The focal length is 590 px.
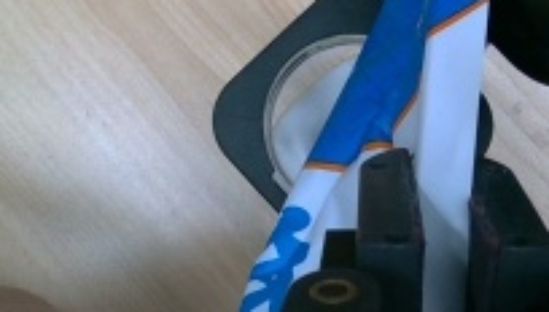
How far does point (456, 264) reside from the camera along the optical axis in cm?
8.8

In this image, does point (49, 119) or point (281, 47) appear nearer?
point (281, 47)

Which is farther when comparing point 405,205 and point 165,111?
point 165,111

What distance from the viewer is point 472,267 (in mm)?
83

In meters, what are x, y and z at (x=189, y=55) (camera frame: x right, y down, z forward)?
(-0.037, -0.046, 0.283)

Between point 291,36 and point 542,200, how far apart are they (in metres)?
0.140

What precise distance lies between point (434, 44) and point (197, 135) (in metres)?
0.196

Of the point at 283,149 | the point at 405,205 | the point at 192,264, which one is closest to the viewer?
the point at 405,205

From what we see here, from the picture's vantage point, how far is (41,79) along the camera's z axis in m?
0.296

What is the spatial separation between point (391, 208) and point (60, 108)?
0.787 feet

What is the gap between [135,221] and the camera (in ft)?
0.928

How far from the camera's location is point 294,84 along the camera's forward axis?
0.625 ft

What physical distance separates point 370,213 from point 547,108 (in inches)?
7.92

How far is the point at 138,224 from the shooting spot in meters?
0.283

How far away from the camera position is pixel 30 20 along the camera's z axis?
11.77 inches

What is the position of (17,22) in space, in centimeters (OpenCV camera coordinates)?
(-11.7, -6.1, 30.0)

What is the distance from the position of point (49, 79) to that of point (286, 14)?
0.374 feet

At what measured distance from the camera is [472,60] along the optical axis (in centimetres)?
9.1

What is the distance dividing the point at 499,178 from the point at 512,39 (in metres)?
0.081

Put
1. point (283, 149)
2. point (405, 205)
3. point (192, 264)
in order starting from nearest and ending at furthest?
point (405, 205), point (283, 149), point (192, 264)

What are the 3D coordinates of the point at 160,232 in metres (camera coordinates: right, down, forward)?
(-0.051, 0.035, 0.280)

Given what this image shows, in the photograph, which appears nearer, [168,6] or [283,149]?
[283,149]

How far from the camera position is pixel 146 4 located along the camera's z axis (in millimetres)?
289
